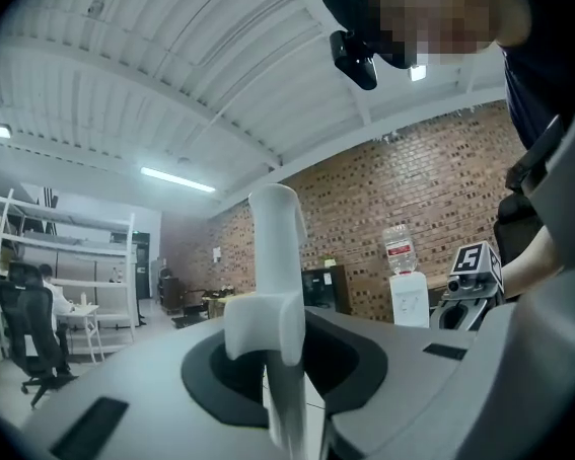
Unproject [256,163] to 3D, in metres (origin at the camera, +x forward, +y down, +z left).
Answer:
(2.583, -1.197, 0.559)

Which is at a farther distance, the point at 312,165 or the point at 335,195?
the point at 312,165

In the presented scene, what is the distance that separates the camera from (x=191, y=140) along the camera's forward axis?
1727 mm

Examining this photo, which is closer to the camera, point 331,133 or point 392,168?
point 392,168

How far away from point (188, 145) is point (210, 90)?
0.930 metres

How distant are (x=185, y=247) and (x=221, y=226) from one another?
2.192m

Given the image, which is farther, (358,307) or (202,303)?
(202,303)

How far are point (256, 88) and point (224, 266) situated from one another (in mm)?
3051

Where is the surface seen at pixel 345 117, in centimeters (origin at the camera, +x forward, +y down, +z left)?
(179.7, -158.4, -83.0)

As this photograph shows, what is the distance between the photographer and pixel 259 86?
1.255 metres

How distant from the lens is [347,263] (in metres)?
1.743

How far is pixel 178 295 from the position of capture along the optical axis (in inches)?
142.28

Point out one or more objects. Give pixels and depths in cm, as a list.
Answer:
- dustpan handle [276,266]: 7.6 cm

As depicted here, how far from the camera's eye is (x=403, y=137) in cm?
147.2

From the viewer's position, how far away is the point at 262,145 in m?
2.143

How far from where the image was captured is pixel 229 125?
1.623 meters

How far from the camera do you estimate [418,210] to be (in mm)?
1364

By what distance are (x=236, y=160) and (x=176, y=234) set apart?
421.5 cm
